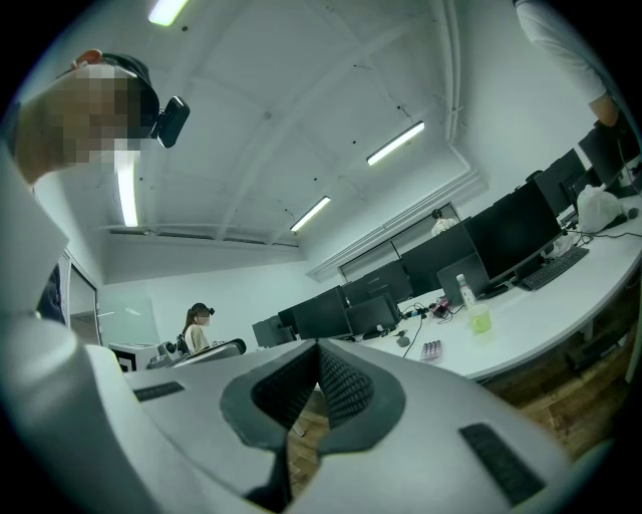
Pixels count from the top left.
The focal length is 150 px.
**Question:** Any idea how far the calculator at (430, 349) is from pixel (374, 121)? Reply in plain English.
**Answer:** A straight line from the calculator at (430, 349) to pixel (374, 121) would be 3.29 m long.

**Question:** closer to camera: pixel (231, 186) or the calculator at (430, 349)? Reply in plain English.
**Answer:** When pixel (231, 186) and the calculator at (430, 349) are compared by distance to the camera, the closer is the calculator at (430, 349).

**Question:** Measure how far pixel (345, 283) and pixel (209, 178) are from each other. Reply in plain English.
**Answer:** The estimated distance from pixel (209, 178) to pixel (345, 283) is 4.10 m.

